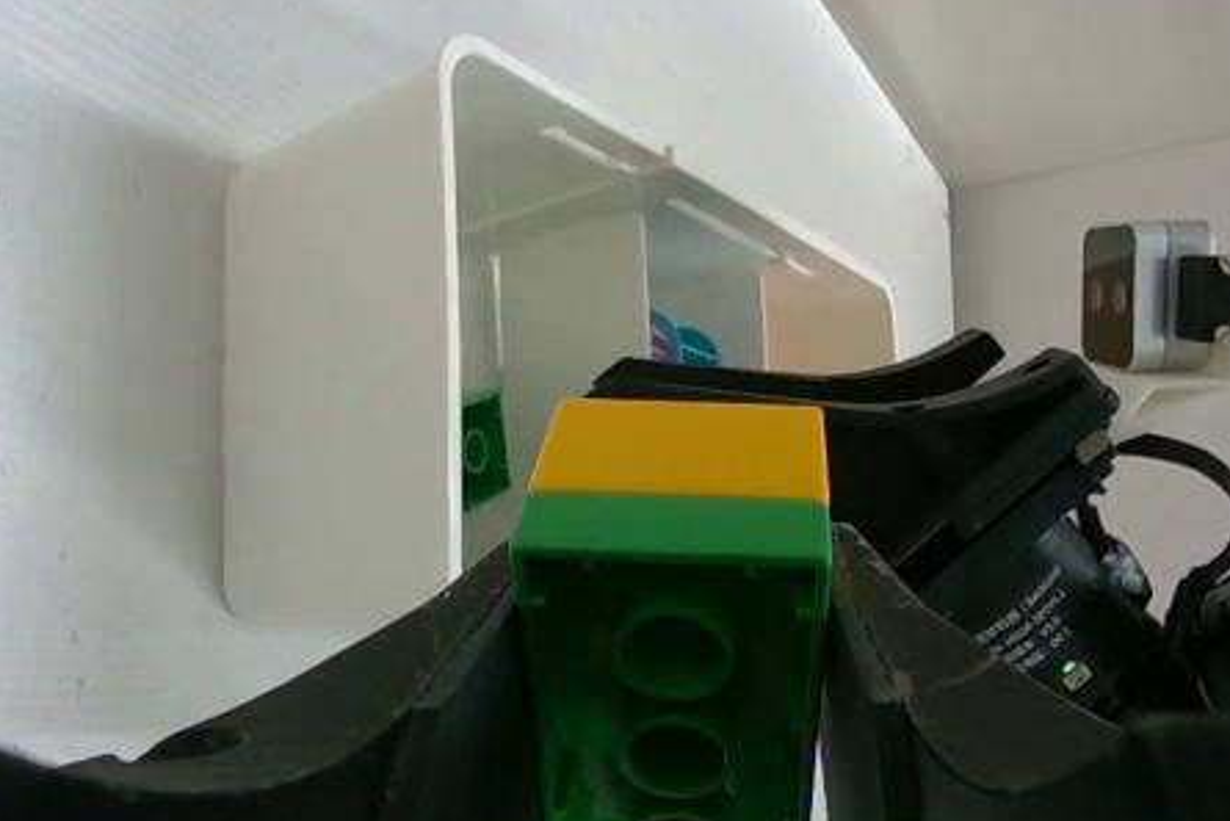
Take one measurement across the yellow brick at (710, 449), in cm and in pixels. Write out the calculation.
Physical size ≈ 3.3 cm
Opposite edges: (547, 444), (826, 454)
Apparent size = √((826 - 547)² + (454 - 444)²) = 279 px
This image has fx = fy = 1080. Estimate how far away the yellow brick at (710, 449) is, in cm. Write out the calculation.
Distance = focal length · physical size / apparent size = 1080 · 3.3 / 279 = 12.8 cm
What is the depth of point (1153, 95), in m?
0.88
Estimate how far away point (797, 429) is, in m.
0.13
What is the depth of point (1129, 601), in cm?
29.2
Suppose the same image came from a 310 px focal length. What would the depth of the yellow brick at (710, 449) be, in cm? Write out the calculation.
Distance = focal length · physical size / apparent size = 310 · 3.3 / 279 = 3.7 cm
